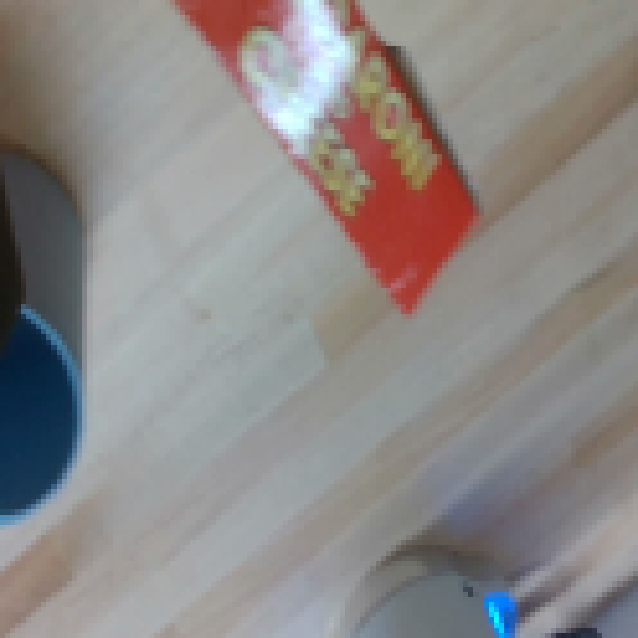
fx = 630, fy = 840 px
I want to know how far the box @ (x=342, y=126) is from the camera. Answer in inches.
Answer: The image puts the box @ (x=342, y=126) at a depth of 7.4 inches.
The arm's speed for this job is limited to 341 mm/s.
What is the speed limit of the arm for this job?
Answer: 341 mm/s
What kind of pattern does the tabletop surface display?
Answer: Wood grain in plank-like strips
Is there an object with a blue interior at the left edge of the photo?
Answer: Yes, an object with a dark blue interior is partly visible at the left edge.
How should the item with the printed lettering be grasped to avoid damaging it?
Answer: Grip its sides gently without crushing it
